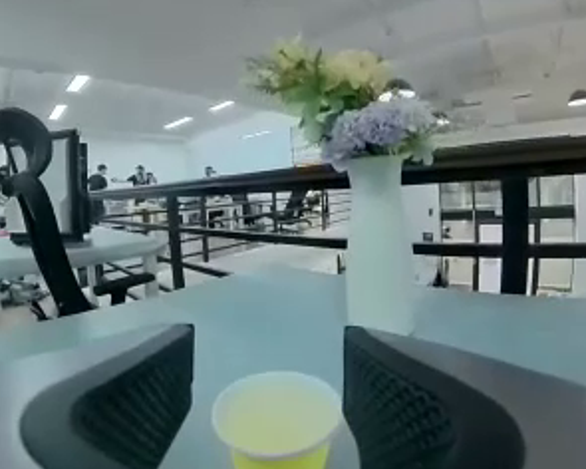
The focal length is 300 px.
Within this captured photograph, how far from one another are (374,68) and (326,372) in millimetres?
365

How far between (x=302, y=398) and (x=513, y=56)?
19.897 feet

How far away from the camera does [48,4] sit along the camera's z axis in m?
1.669

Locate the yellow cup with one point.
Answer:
(277,454)

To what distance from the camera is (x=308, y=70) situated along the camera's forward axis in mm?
320

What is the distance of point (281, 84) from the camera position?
13.59 inches

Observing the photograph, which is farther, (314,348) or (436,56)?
(436,56)

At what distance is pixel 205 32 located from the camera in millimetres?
2961

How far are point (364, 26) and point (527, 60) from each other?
2897mm

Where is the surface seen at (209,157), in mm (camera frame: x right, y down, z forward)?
(-1616, -1466, 5552)

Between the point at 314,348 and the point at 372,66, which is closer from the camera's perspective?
the point at 372,66

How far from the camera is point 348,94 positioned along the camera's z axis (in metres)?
0.321

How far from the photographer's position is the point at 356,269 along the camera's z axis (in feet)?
1.344

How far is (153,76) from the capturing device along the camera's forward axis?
105.44 inches

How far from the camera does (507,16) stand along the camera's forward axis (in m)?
3.224

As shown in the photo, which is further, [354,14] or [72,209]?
[354,14]

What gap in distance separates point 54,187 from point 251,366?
114.4 cm

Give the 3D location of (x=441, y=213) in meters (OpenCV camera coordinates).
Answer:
(3.445, -0.412, 6.664)
